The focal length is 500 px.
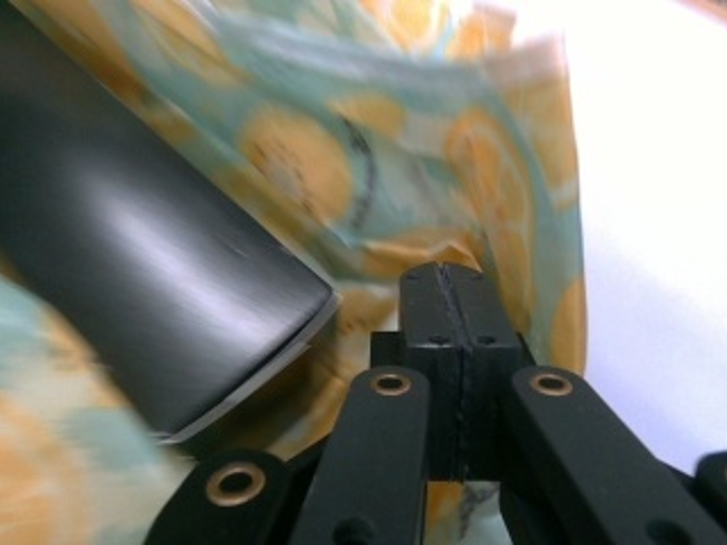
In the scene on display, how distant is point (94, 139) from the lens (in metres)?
0.14

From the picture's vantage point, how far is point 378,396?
0.225 ft

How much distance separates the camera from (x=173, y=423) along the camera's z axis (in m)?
0.10

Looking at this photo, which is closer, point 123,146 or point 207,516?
point 207,516

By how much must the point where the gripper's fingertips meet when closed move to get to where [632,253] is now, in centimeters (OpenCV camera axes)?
(9.5, -1.4, 8.5)

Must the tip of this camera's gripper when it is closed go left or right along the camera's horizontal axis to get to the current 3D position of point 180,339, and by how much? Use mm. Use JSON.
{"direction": "left", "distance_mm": 55}

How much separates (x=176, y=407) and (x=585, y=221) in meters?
0.17

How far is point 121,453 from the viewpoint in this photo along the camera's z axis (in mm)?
97

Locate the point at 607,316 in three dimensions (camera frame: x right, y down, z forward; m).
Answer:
(0.092, 0.017, 0.180)

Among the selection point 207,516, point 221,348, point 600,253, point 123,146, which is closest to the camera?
point 207,516

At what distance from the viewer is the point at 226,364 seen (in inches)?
4.19

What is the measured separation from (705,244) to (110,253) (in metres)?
0.22

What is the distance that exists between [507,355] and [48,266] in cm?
10.3

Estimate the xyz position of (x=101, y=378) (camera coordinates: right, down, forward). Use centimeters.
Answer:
(-5.3, 2.2, 10.4)

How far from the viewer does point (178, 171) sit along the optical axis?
133mm

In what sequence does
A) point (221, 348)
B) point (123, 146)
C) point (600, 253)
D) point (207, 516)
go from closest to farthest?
point (207, 516), point (221, 348), point (123, 146), point (600, 253)

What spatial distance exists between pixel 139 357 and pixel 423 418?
7.0 centimetres

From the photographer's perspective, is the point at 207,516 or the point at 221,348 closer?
the point at 207,516

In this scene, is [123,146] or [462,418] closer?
[462,418]

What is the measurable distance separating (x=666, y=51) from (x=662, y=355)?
202mm

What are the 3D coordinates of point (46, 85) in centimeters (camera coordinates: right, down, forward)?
(-8.9, -5.3, 14.5)

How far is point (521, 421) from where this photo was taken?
66 millimetres

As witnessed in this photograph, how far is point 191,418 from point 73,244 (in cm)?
5.2

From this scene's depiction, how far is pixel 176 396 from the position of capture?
0.336 ft

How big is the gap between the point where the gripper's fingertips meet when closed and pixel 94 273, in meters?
0.08

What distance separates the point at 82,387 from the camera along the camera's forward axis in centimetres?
10.1

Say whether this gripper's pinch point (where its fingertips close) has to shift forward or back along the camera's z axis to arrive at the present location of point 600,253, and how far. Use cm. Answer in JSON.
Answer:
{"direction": "forward", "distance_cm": 8.4}
